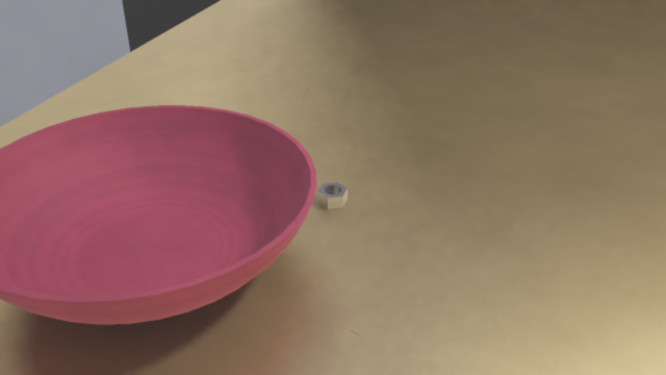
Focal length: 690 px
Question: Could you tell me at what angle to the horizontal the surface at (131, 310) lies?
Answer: About 64 degrees.

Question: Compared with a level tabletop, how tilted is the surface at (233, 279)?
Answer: About 66 degrees.

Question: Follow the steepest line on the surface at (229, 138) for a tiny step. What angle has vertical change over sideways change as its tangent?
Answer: About 59 degrees.

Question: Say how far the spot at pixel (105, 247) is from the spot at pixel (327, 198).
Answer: About 0.13 metres.

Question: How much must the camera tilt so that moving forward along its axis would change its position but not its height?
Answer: About 32 degrees.

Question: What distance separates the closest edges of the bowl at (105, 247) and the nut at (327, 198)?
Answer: About 0.03 metres.

